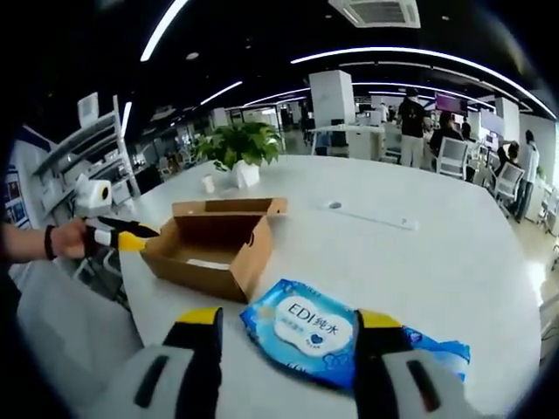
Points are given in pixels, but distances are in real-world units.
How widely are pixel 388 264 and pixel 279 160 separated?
1.03 m

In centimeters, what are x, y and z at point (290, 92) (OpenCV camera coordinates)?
(9.3, -432.0, 490.4)

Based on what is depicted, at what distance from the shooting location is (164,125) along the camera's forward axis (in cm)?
417.7

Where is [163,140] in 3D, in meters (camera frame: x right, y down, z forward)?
(-3.865, -2.623, 4.356)

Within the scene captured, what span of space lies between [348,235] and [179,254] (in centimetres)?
44.8

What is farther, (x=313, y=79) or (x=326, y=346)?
(x=313, y=79)

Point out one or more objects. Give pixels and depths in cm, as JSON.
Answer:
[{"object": "blue pack", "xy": [332, 335], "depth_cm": 19.5}, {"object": "white strip", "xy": [371, 216], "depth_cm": 46.5}, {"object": "box", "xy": [214, 243], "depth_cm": 45.3}]

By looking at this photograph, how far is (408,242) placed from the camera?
35.5cm

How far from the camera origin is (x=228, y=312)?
28.3cm

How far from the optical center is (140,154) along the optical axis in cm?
398.6

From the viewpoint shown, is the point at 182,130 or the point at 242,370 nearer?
the point at 242,370

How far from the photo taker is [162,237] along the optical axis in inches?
16.06

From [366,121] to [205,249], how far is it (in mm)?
5510

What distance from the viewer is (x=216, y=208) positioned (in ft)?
1.90

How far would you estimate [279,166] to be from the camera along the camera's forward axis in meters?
1.04

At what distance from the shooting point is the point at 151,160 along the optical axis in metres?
4.30

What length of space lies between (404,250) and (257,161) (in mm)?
625

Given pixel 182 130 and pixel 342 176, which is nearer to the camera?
pixel 342 176
